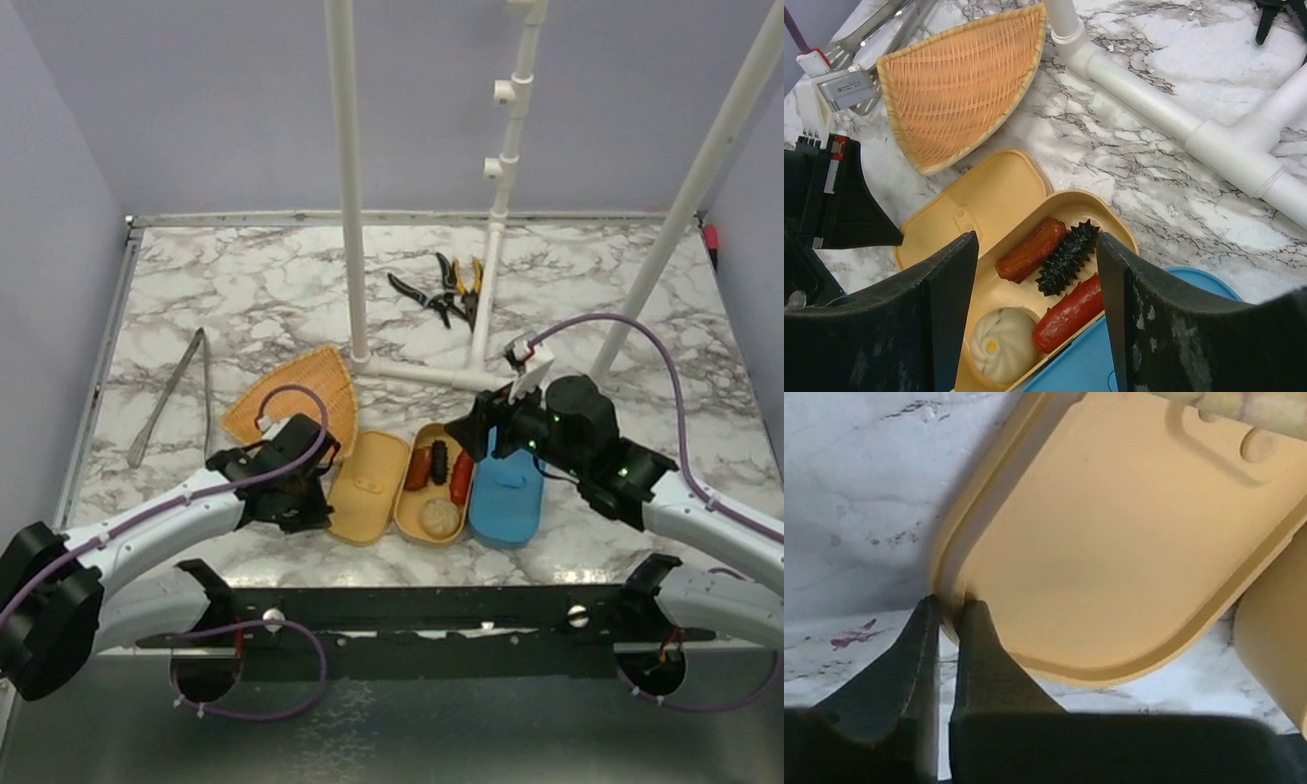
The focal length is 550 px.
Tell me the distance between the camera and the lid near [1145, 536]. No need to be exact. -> about 16 centimeters
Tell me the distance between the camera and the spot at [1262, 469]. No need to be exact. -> about 16 centimeters
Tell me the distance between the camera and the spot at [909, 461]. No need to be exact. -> about 12 centimeters
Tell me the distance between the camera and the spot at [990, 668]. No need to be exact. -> about 10 centimeters
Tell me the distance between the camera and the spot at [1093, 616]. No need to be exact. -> about 18 centimeters
